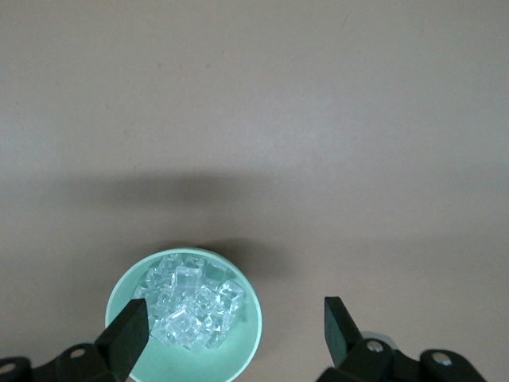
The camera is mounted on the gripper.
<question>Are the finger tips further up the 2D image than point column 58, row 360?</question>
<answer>yes</answer>
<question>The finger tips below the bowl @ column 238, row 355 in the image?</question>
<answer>no</answer>
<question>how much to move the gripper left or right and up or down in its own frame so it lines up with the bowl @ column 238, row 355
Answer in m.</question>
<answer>left 0.004, down 0.103</answer>
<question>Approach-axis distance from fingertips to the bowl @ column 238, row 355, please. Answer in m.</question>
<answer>0.106</answer>
